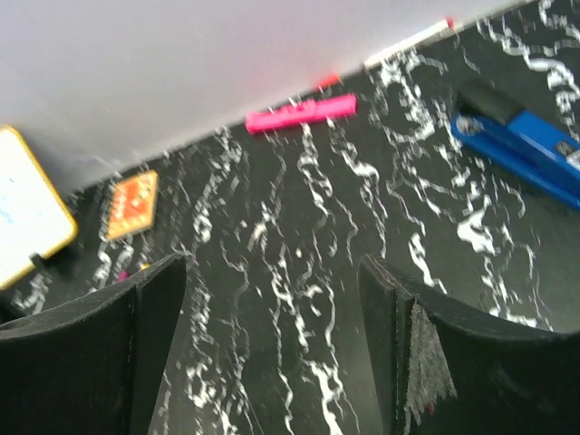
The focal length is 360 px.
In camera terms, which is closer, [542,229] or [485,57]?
[542,229]

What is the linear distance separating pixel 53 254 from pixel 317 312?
0.470 meters

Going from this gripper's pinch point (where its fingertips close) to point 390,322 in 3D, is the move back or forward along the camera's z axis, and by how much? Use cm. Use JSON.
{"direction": "back", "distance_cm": 4.1}

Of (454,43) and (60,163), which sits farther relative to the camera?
(60,163)

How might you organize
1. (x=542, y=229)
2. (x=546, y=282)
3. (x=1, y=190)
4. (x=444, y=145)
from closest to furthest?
(x=546, y=282) → (x=542, y=229) → (x=444, y=145) → (x=1, y=190)

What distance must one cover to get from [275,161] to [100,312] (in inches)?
15.97

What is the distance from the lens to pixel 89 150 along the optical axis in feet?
1.994

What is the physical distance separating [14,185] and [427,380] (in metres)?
0.659

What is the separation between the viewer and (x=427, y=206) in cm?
35.5

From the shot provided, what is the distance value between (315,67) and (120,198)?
1.173ft

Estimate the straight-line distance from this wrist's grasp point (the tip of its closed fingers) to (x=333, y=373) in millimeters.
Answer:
205

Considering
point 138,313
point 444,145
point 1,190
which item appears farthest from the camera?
point 1,190

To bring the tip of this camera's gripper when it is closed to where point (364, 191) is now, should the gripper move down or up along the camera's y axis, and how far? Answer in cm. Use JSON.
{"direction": "up", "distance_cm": 4.9}

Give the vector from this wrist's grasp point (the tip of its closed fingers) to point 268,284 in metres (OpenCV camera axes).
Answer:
(-0.015, 0.051, 0.234)

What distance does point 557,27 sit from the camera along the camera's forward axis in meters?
0.399

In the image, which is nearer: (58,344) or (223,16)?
(58,344)

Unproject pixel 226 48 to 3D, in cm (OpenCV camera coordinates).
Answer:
(-8.8, -23.6, 48.5)

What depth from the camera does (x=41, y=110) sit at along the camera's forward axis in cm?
54.1

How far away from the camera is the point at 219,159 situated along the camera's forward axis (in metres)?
0.524

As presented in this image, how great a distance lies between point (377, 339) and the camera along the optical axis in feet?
0.397

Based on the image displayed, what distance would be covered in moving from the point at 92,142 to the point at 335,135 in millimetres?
415

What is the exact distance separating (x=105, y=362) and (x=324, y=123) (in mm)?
435

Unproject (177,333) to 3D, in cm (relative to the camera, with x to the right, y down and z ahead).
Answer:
(-12.7, 12.6, 39.9)

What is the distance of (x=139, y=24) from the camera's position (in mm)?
452

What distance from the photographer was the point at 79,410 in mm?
69

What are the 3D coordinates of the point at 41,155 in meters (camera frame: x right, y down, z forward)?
(-0.427, -0.112, 0.604)

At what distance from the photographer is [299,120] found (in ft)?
1.597
